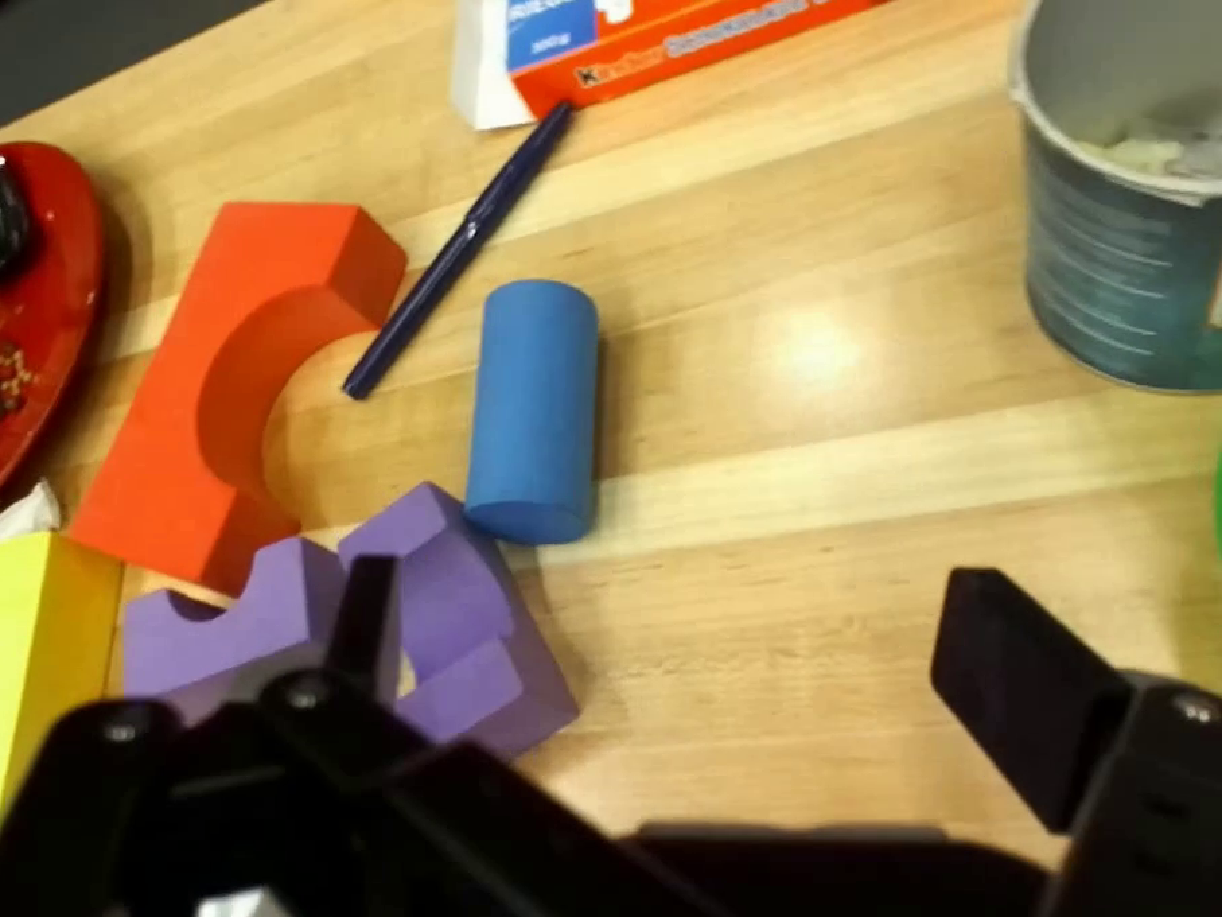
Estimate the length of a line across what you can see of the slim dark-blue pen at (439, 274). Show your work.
Physical size ~ 14.0 cm
Opposite edges: (348, 394), (570, 105)
Size in pixels = sqrt((570 - 348)**2 + (394 - 105)**2) = 364 px
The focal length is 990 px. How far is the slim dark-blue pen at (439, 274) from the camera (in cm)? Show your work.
Distance = focal length * physical size / size in pixels = 990 * 14.0 / 364 = 38.1 cm
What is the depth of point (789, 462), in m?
0.290
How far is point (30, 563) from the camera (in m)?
0.379
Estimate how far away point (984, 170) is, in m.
0.297
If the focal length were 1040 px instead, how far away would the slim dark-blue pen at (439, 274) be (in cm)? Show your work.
Distance = focal length * physical size / size in pixels = 1040 * 14.0 / 364 = 40.0 cm
